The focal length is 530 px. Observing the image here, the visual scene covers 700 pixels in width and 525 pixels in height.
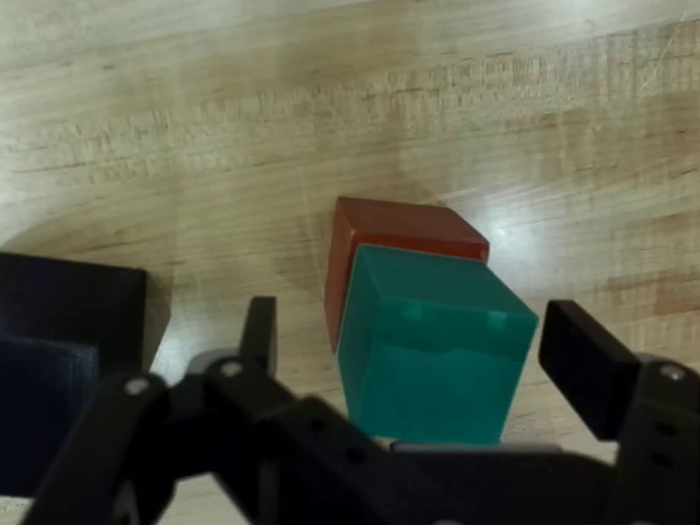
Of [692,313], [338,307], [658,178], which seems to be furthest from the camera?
[692,313]

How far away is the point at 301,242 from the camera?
23.7cm

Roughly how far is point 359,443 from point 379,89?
0.543 ft

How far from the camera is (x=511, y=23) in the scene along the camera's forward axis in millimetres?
215

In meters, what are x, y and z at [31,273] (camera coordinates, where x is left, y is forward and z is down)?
(0.129, 0.209, 0.004)

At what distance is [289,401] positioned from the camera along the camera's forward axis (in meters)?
0.099

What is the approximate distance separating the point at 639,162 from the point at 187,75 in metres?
0.194

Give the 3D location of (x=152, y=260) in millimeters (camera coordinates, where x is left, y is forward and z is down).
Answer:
(88, 233, -1)

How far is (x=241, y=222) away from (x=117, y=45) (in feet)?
0.275

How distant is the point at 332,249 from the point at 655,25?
0.157 meters

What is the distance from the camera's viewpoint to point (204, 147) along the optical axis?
0.219m

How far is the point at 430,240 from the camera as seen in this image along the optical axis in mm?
187

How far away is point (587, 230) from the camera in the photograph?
0.250m

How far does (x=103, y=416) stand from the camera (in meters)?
0.095

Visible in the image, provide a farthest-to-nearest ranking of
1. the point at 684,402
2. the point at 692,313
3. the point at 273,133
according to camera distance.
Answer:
the point at 692,313, the point at 273,133, the point at 684,402

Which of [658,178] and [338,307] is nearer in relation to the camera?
[338,307]

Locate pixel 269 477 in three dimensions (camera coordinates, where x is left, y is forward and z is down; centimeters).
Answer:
(1.5, 9.5, 3.9)

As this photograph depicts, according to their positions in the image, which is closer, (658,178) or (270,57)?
(270,57)

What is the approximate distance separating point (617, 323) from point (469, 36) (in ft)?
0.506

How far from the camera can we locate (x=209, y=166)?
22.1 cm

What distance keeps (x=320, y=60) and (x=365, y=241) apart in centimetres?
7.9

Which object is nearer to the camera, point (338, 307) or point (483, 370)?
point (483, 370)

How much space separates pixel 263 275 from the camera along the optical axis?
24.1 centimetres
